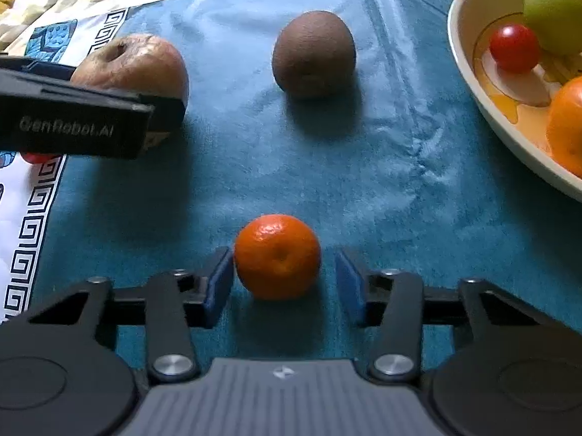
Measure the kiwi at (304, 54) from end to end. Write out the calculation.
Real size ≈ 4.7 cm
Endpoints: (272, 54), (355, 54)
Size in pixels = 355 - 272 = 83 px
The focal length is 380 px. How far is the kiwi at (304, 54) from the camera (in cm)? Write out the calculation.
Distance = focal length × real size / size in pixels = 380 × 4.7 / 83 = 21.5 cm
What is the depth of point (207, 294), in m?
0.10
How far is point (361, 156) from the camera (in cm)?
19.1
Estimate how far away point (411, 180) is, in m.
0.18
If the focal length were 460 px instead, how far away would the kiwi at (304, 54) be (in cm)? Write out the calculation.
Distance = focal length × real size / size in pixels = 460 × 4.7 / 83 = 26.0 cm
